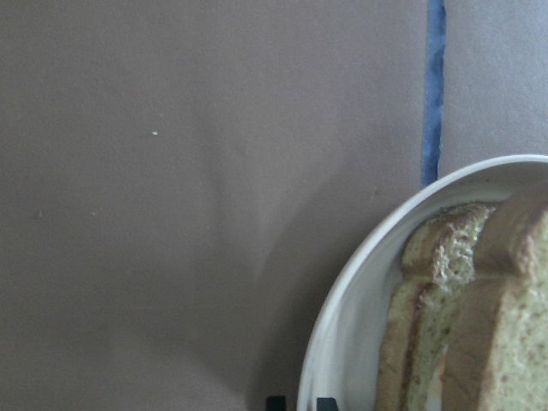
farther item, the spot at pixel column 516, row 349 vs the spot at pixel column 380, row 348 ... The spot at pixel column 380, row 348
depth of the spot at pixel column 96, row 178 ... 14.3 centimetres
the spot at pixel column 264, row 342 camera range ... 16.7 centimetres
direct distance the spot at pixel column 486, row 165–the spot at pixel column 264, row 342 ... 12.4 centimetres
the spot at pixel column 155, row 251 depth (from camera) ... 15.1 centimetres
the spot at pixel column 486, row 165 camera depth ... 17.6 centimetres
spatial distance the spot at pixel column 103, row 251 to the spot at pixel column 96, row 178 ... 2.7 centimetres
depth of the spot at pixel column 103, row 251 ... 14.6 centimetres
